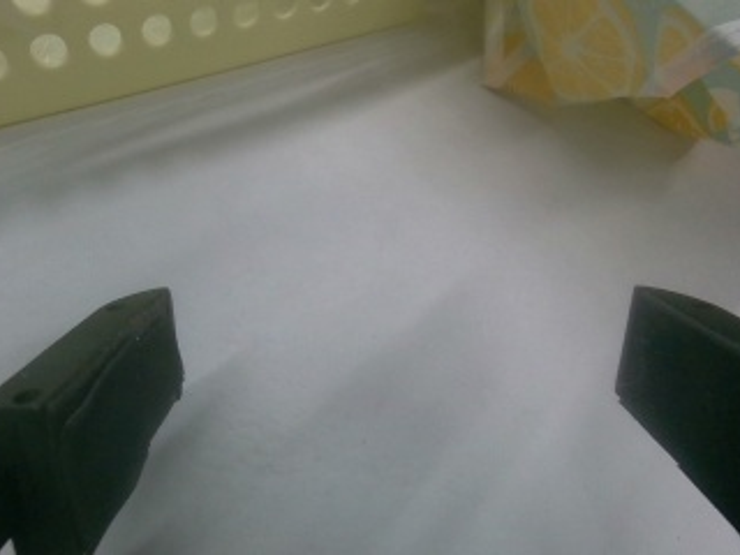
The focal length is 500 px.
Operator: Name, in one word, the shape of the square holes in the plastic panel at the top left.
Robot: Round
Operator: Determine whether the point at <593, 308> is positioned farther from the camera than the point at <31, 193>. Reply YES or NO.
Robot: YES
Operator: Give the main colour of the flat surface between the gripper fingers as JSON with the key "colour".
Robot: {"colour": "white"}
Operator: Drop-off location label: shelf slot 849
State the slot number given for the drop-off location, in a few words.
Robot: Shelf slot 849
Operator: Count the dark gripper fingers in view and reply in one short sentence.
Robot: There are two dark gripper fingers in view.
